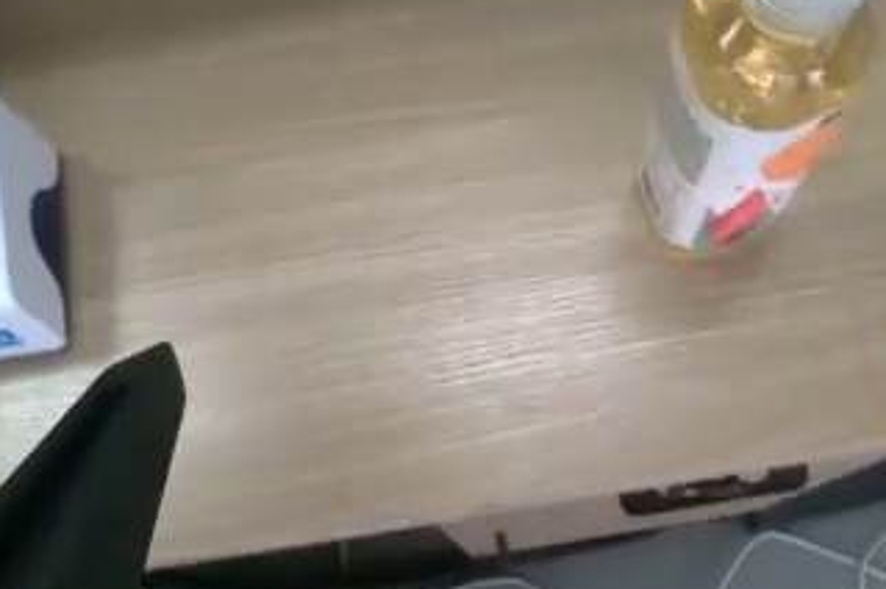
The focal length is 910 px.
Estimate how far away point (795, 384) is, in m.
0.432
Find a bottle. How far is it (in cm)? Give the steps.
Location: (776, 34)
Edges: (671, 63), (844, 103)
Apparent span = √((844 − 671)² + (103 − 63)²) = 178 px
Physical span ≈ 6.2 cm
Depth = focal length × physical span / apparent span = 910 × 6.2 / 178 = 31.7 cm
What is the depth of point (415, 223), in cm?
45.6
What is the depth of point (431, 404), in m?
0.436
